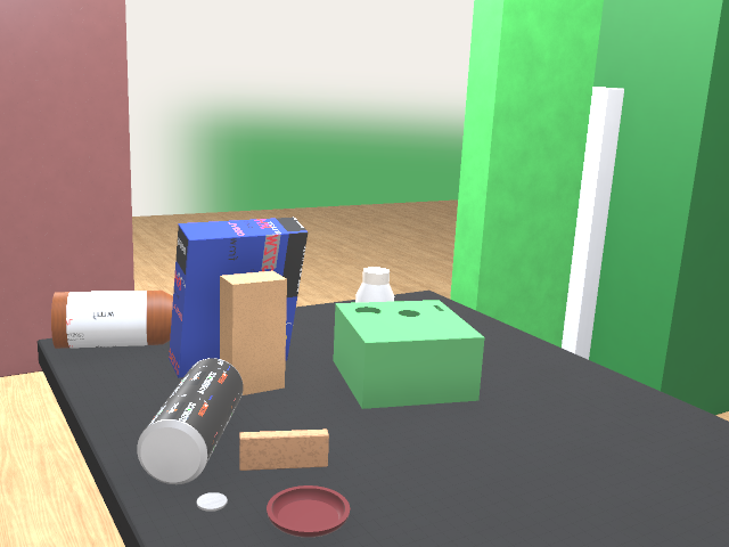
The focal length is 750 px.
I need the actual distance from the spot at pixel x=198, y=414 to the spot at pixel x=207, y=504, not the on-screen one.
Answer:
7 centimeters
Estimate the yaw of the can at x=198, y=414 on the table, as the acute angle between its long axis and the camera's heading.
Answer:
2 degrees
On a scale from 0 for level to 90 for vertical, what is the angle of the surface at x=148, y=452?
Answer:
90 degrees
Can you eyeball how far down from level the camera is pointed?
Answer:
15 degrees
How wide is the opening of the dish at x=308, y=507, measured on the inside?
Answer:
5 centimeters
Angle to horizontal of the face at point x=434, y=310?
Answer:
3 degrees
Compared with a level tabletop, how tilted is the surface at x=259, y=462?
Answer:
90 degrees
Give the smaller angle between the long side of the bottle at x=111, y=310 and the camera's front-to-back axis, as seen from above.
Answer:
76 degrees
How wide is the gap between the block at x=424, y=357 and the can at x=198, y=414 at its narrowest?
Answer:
11 centimeters
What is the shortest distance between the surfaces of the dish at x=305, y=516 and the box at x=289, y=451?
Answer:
4 centimeters
